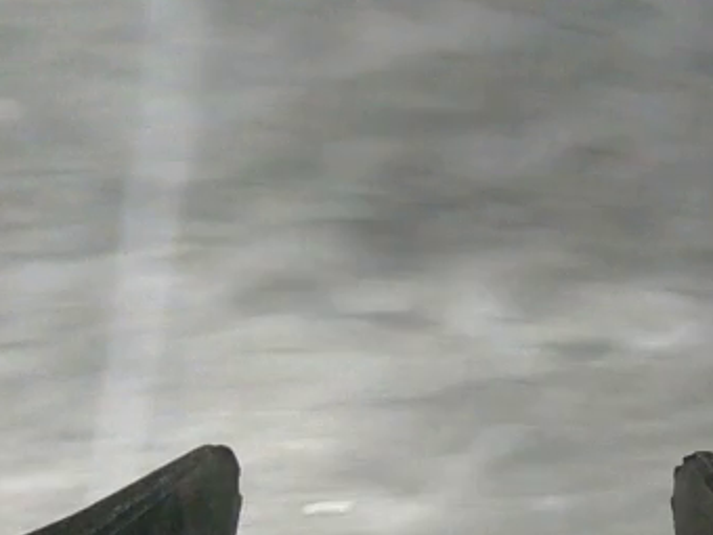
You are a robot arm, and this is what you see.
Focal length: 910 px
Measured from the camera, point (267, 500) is 21.1 cm away.
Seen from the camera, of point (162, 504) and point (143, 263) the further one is point (143, 263).
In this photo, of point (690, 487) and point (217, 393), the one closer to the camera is point (690, 487).
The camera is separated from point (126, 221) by 19.8 cm.
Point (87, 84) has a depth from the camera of 19.1 cm.
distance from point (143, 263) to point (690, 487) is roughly 12.2 cm
